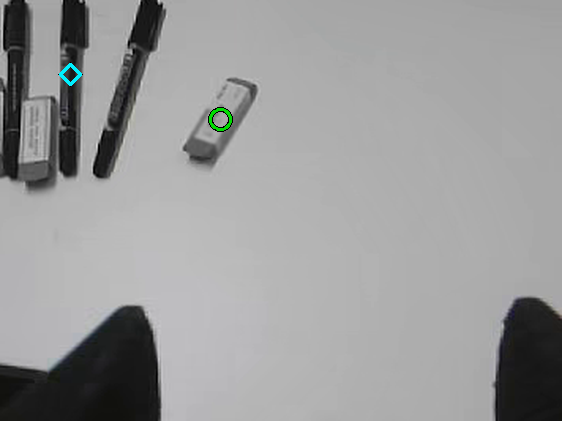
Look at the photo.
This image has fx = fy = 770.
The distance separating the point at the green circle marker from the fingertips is 12.3 inches.
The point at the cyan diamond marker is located 14.5 inches from the end effector's fingertips.
